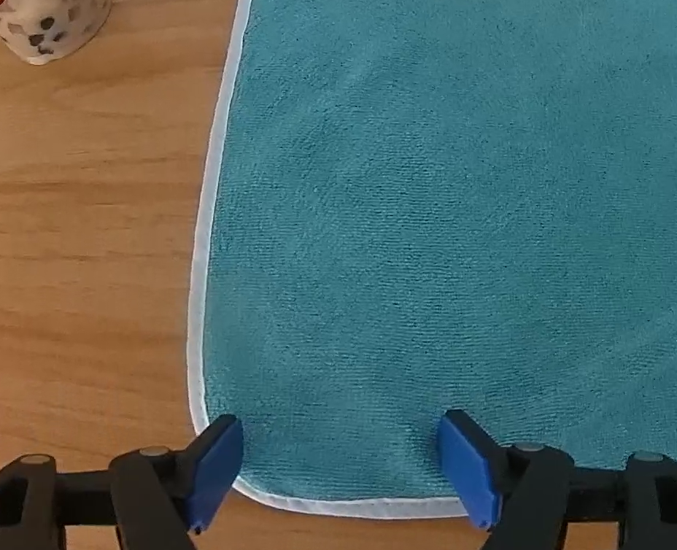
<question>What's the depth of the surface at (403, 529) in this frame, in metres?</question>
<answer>approximately 0.155 m</answer>
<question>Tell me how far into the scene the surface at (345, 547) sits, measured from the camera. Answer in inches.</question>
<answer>approximately 6.1 in</answer>
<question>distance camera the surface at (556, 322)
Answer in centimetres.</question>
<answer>approximately 16.8 cm</answer>
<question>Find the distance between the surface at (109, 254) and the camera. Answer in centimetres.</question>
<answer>approximately 18.8 cm</answer>
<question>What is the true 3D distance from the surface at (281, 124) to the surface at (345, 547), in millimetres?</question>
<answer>approximately 148 mm</answer>
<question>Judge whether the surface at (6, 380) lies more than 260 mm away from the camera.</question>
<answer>no</answer>
